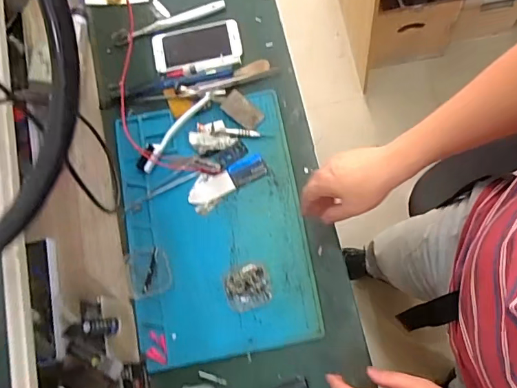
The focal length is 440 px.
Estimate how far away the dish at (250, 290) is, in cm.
59.6
